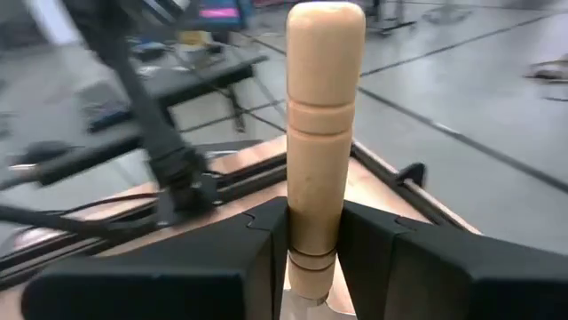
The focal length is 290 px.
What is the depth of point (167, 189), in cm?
54.8
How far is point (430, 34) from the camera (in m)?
4.04
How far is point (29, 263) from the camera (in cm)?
51.9
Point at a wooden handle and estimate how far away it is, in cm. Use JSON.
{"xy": [326, 23], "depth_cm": 6.3}
